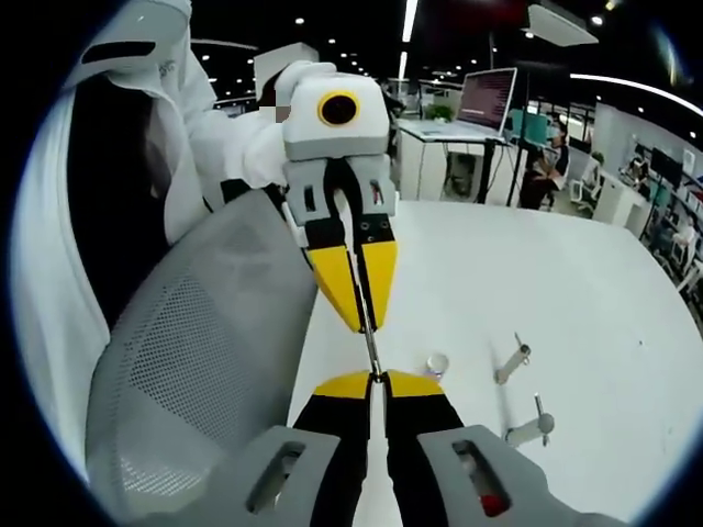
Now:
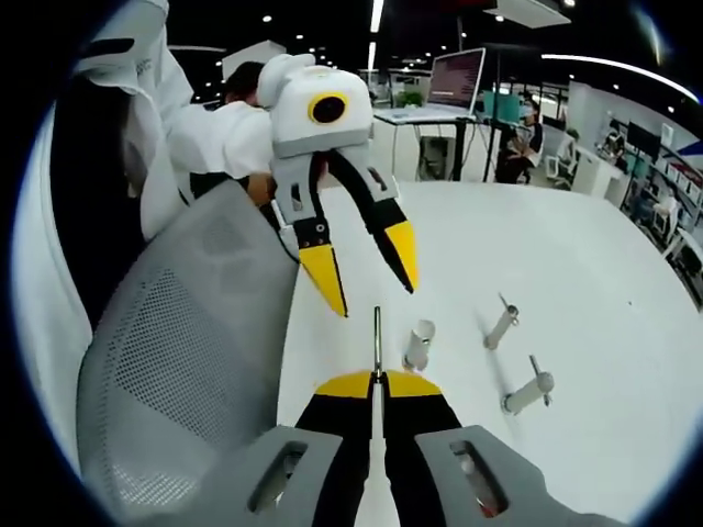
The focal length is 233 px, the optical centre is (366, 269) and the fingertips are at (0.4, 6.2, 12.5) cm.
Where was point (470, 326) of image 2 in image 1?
[483, 356]
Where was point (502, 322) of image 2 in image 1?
[514, 359]
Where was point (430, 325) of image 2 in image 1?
[443, 359]
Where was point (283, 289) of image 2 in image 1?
[303, 302]
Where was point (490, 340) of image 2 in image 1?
[500, 375]
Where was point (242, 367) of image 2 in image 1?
[256, 373]
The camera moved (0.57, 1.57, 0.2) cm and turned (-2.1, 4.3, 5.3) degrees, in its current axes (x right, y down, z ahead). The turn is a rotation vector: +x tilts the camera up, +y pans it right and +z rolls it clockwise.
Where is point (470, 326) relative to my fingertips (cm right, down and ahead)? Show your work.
Match in image 1: (483, 356)
Lens distortion: too large to triangulate
Depth ≈ 24.7 cm
Right of the camera ≈ 12.2 cm
Down from the camera ≈ 6.7 cm
Offset = (right, down, depth) − fingertips = (12.2, 6.7, 24.7) − (0.4, 6.2, 12.5) = (11.8, 0.5, 12.2) cm
Between the fingers? no
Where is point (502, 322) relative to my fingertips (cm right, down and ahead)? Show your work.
Match in image 1: (514, 359)
Lens distortion: too large to triangulate
Depth ≈ 19.4 cm
Right of the camera ≈ 13.2 cm
Down from the camera ≈ 5.1 cm
Offset = (right, down, depth) − fingertips = (13.2, 5.1, 19.4) − (0.4, 6.2, 12.5) = (12.8, -1.1, 6.9) cm
Between the fingers? no
